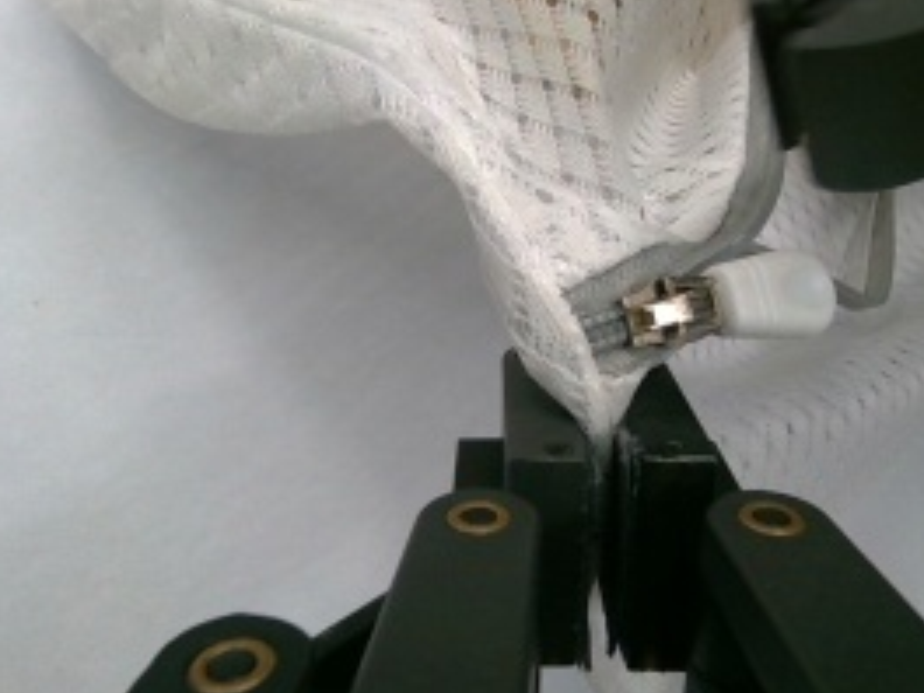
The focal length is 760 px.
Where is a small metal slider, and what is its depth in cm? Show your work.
Pixel: (673, 309)
Endpoints: (627, 319), (713, 303)
Span in pixels = sqrt((713 - 627)**2 + (319 - 303)**2) = 87 px
Actual span ~ 1.1 cm
Depth = focal length * actual span / span in pixels = 760 * 1.1 / 87 = 9.6 cm
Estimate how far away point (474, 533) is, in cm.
7.3
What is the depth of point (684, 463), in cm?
7.9
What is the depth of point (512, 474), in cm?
8.2
